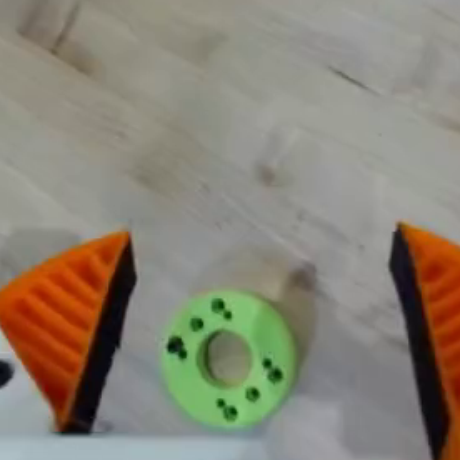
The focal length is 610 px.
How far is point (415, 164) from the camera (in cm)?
39.3
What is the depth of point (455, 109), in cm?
39.0
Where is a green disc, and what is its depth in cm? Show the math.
Pixel: (222, 405)
Opposite edges: (180, 310), (277, 407)
Size in the image = sqrt((277 - 180)^2 + (407 - 310)^2) = 137 px
Actual size: about 8.7 cm
Depth = focal length * actual size / size in the image = 610 * 8.7 / 137 = 38.7 cm
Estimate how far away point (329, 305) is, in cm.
39.7
